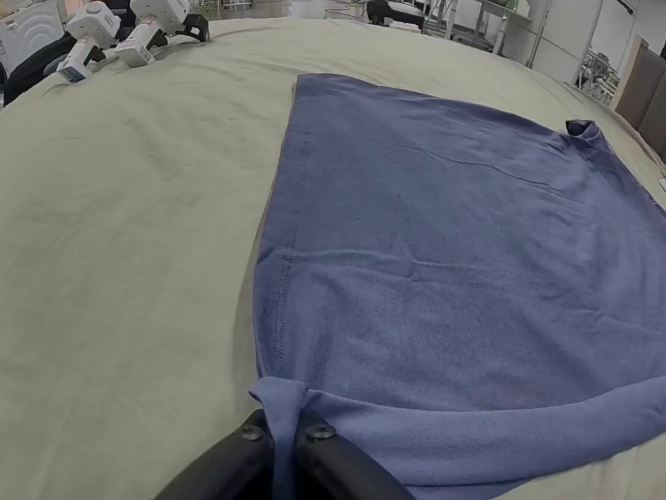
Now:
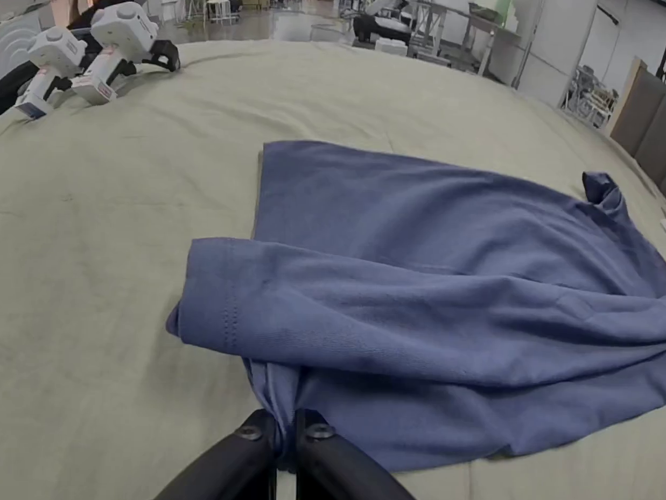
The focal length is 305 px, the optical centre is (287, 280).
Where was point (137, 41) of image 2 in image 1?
[173, 14]
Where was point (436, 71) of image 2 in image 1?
[446, 44]
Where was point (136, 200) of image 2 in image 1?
[192, 119]
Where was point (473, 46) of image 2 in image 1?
[486, 30]
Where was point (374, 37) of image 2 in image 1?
[388, 21]
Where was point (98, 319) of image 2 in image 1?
[166, 187]
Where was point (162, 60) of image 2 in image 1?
[194, 31]
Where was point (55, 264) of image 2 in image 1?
[121, 161]
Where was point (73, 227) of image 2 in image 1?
[136, 138]
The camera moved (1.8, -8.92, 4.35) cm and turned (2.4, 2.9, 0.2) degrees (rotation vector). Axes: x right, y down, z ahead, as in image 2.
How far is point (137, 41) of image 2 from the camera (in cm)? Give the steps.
In image 1: (173, 14)
Lens distortion: too large to triangulate
Depth by eye ≈ 41.0 cm
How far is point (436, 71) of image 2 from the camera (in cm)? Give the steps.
In image 1: (446, 44)
Lens distortion: too large to triangulate
Depth by eye ≈ 61.8 cm
